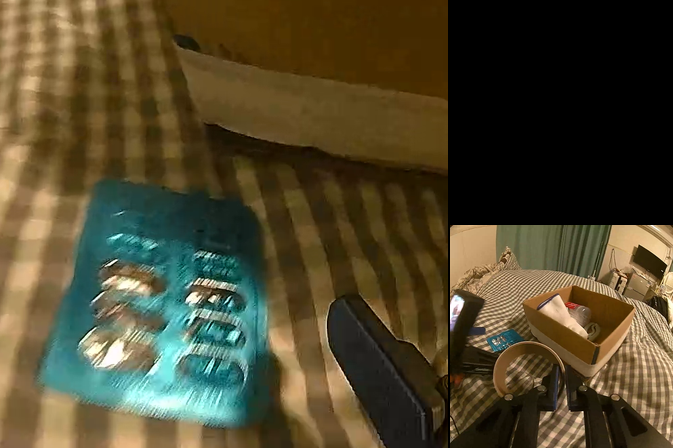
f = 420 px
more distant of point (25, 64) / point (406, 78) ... Point (25, 64).
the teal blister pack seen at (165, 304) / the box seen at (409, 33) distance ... 11.3 cm.
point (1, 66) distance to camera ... 20.8 cm.
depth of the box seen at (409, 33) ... 10.7 cm.
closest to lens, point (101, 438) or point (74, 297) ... Point (101, 438).
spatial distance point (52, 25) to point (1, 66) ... 4.3 cm.
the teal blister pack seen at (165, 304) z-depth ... 13.1 cm.
